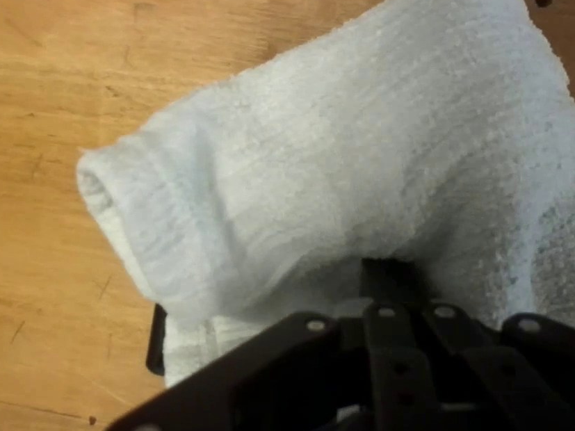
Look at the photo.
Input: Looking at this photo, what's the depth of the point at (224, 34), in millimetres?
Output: Approximately 290 millimetres.
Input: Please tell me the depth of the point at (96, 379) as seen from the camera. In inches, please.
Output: Approximately 13.2 inches.
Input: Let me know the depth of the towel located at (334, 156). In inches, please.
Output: Approximately 6.2 inches.
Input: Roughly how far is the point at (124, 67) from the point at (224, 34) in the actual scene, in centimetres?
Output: Approximately 6.2 centimetres.
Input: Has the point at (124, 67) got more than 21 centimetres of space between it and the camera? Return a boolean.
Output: True
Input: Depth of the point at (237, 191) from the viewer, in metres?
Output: Approximately 0.159 metres.
